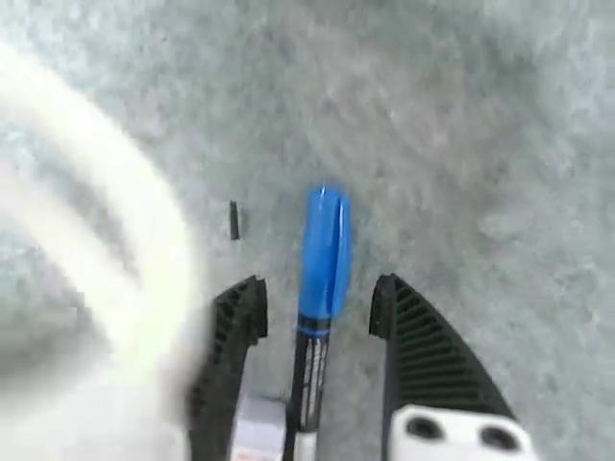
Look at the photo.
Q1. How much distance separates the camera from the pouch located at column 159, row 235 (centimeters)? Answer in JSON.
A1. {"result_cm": 14.1}

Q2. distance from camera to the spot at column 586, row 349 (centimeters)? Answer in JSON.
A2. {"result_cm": 13.9}

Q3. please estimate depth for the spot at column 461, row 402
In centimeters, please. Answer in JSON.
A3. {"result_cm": 8.4}

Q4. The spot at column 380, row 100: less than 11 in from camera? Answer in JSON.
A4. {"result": true}

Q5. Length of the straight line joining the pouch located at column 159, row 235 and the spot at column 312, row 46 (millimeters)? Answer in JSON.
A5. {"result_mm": 76}

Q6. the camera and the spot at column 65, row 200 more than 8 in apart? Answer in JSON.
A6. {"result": false}

